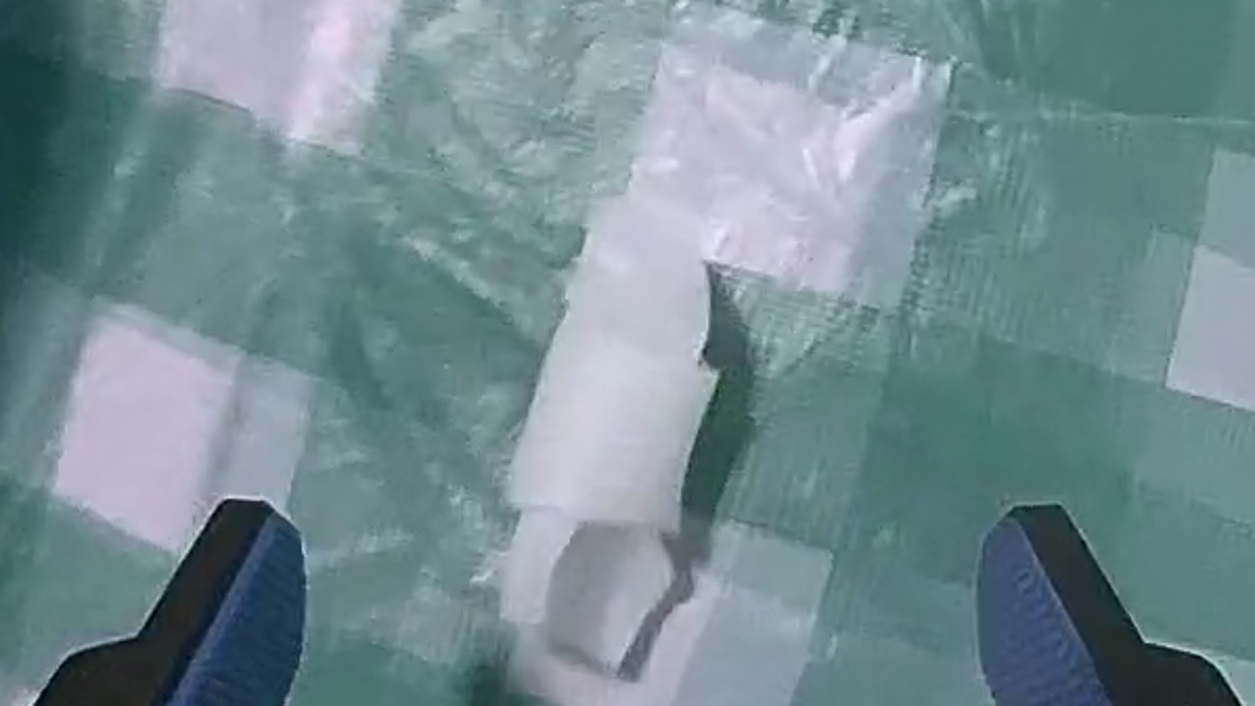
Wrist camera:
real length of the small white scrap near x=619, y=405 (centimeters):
5.8
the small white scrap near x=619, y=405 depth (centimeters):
14.1
